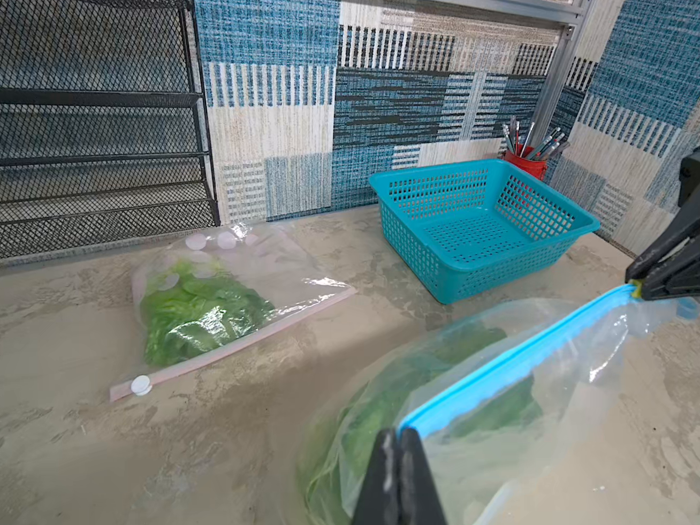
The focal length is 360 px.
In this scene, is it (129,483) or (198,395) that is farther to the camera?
(198,395)

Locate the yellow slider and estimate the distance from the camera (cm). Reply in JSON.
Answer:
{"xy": [638, 291], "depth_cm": 20.2}

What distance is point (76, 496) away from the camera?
35.1 cm

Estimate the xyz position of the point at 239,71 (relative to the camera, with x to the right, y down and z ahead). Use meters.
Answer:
(-0.161, -0.268, 0.550)

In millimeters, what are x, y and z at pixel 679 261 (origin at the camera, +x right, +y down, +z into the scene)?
(195, 0, 188)

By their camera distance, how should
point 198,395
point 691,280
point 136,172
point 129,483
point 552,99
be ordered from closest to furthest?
point 691,280 → point 129,483 → point 198,395 → point 136,172 → point 552,99

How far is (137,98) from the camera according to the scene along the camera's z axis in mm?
523

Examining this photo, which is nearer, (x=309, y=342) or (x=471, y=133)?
(x=309, y=342)

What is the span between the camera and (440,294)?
20.88 inches

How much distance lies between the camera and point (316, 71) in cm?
58.7

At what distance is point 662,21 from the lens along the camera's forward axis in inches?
22.40

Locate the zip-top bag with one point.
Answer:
(575, 373)

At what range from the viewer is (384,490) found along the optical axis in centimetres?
7.4

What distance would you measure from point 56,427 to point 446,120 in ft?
2.414

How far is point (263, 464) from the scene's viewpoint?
373mm

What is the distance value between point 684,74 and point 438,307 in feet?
2.002

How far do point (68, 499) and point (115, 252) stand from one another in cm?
31.8

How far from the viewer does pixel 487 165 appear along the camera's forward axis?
70.9 centimetres

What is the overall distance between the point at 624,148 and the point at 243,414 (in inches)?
33.06

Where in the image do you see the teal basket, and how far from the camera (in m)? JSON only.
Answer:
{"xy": [437, 173], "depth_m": 0.667}
